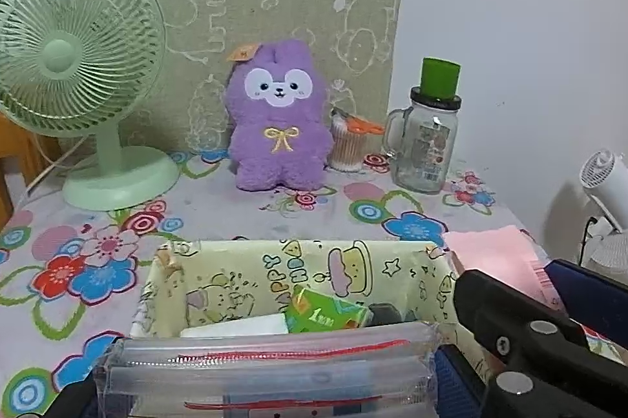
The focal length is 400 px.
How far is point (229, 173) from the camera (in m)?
0.565
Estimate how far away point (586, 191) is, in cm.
58.7
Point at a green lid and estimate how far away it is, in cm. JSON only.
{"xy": [439, 82], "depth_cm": 46.3}
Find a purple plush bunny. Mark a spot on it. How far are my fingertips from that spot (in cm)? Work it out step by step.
Where the fingertips would meet: pixel (282, 339), depth: about 13.1 cm
Purple plush bunny: pixel (277, 91), depth: about 49.9 cm
Forward = object depth - fingertip depth = 49.9 - 13.1 = 36.8 cm
Right of the fingertips: about -0.8 cm
Down from the fingertips: about -22.3 cm
Straight-line distance = sqrt(forward^2 + right^2 + down^2) = sqrt(36.8^2 + (-0.8)^2 + (-22.3)^2) = 43.0 cm
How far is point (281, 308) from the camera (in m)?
0.285
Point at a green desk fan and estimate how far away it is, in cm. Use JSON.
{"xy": [72, 30], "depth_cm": 31.3}
